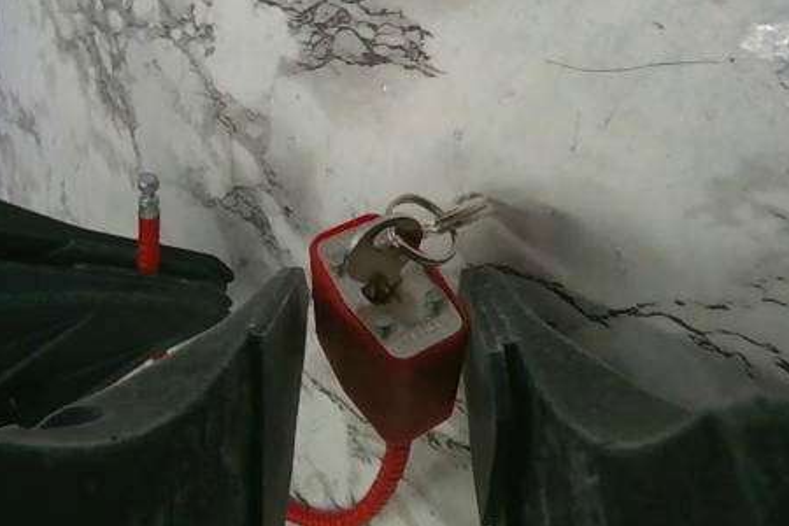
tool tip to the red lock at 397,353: 28 millimeters
